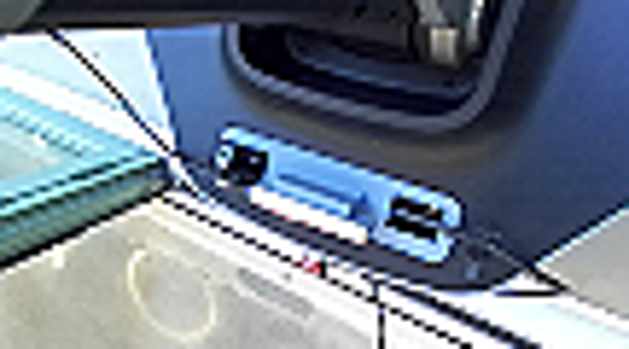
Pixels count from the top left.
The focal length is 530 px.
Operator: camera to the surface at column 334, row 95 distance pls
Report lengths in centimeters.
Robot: The camera is 42.1 cm from the surface at column 334, row 95.
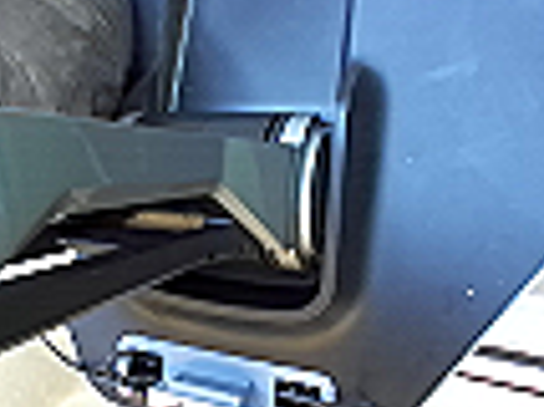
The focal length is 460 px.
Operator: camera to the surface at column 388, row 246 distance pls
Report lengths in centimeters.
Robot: The camera is 36.8 cm from the surface at column 388, row 246.
